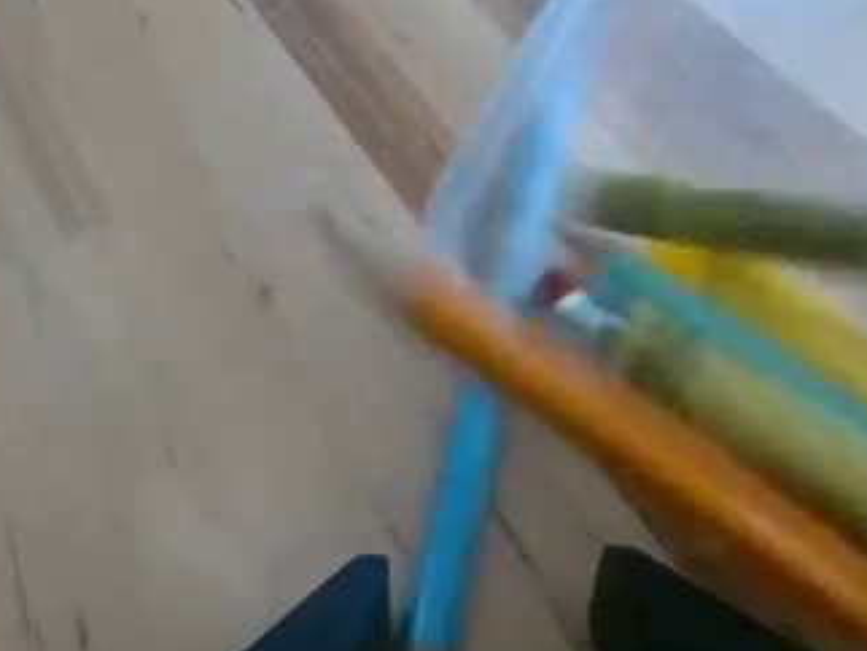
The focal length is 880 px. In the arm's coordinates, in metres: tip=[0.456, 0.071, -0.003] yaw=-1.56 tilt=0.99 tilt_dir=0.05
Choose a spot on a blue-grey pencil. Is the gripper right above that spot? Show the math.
Blue-grey pencil: pixel (459, 515)
Where the gripper would land: (496, 595)
Error right in the picture ≈ -0.005 m
Error up in the picture ≈ 0.010 m
Picture right, in the arm's axes = (cos(yaw), sin(yaw)) = (cos(-1.56), sin(-1.56)) = (0.011, -1.000)
Picture up, in the arm's axes = (-sin(yaw), cos(yaw)) = (1.000, 0.011)
Move = error right × picture right + error up × picture up = -0.005 × (0.011, -1.000) + 0.010 × (1.000, 0.011) = (0.010, 0.005) m
Target = tip + move = (0.456, 0.071) + (0.010, 0.005) = (0.466, 0.076) m
Distance to move = √(0.010² + 0.005²) = 0.011 m
Lined up (within 0.02 m)? 0.011 < 0.02, so yes
